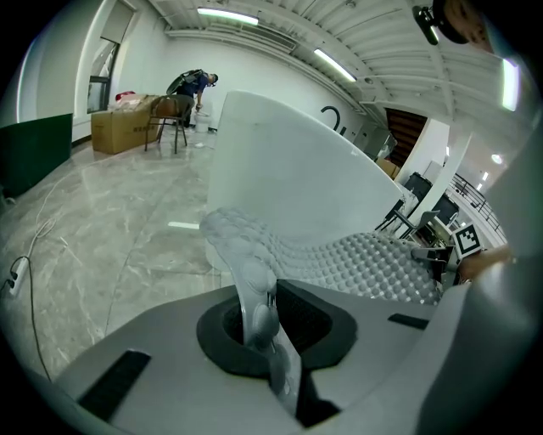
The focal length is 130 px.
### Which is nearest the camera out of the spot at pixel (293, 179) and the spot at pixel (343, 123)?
spot at pixel (293, 179)

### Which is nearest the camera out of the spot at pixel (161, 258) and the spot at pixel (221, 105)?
spot at pixel (161, 258)

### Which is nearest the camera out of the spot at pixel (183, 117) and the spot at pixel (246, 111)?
spot at pixel (246, 111)

